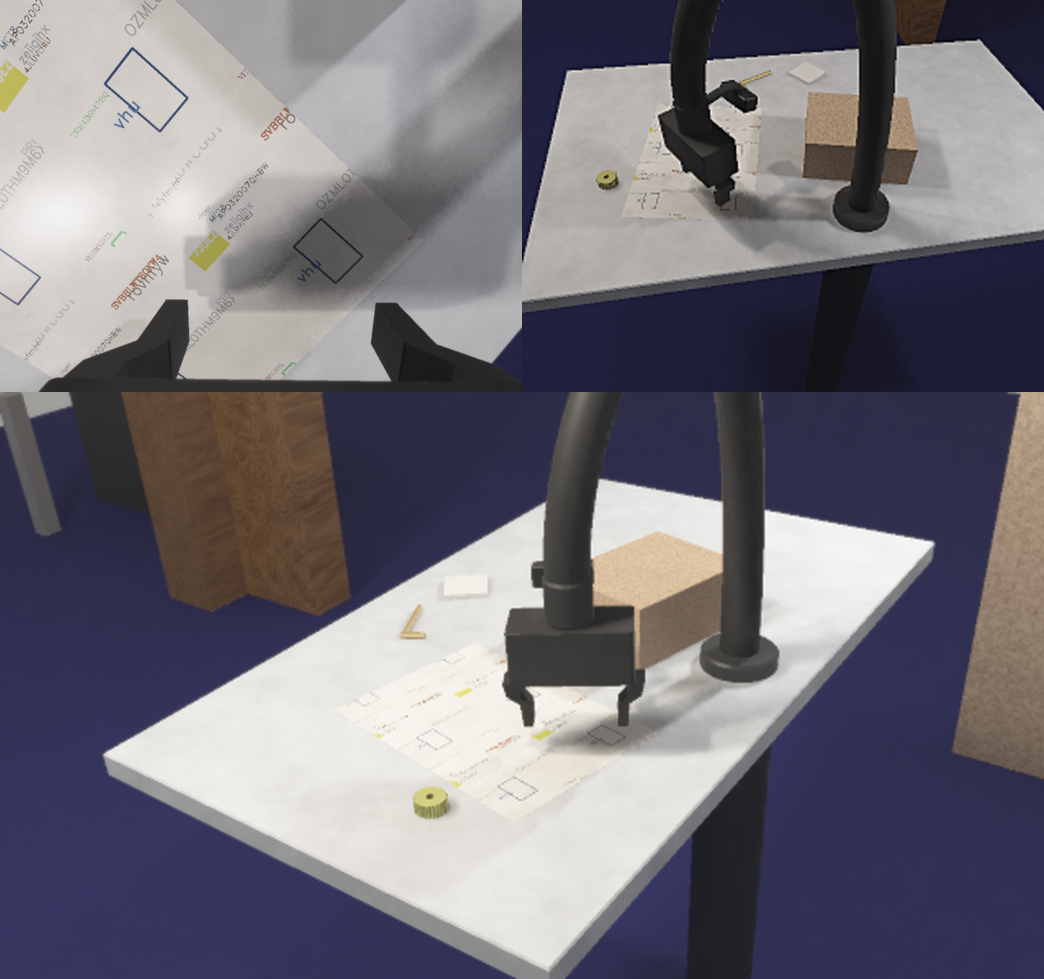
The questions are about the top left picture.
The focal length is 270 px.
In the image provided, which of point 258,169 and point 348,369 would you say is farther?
point 348,369

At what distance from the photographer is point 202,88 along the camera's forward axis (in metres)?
0.14

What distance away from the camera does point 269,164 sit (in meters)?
0.14

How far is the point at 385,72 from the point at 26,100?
180 mm

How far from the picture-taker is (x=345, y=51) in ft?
0.44

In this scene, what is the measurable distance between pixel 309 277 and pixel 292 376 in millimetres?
68

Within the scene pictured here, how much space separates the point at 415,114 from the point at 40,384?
0.27 m

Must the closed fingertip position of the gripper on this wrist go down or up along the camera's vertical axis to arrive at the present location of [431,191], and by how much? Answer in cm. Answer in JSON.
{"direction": "up", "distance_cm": 6.1}

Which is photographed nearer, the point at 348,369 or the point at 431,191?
the point at 431,191

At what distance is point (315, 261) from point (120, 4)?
0.535 ft

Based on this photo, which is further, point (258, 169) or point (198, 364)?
point (198, 364)

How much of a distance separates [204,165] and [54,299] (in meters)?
0.12

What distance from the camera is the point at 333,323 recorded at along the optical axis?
163 mm

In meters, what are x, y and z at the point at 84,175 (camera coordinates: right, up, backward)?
(-0.093, 0.010, -0.141)

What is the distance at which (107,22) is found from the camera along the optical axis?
12.8 centimetres

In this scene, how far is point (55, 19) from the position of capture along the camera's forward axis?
127 mm

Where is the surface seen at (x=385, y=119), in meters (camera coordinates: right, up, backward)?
(0.066, 0.041, -0.141)

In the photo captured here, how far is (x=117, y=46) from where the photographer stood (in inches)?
5.11

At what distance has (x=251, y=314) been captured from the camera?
0.16 meters

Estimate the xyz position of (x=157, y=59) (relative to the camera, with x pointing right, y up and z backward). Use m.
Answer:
(-0.051, 0.067, -0.132)

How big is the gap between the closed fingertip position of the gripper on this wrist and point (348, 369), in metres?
0.08

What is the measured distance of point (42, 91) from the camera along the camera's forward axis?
0.434 ft

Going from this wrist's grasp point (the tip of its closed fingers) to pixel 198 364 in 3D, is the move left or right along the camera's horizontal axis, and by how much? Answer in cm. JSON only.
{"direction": "left", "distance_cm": 4.8}

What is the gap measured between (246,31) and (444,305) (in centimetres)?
19.2

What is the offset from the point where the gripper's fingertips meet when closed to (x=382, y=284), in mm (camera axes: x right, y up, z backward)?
(63, 6, -34)
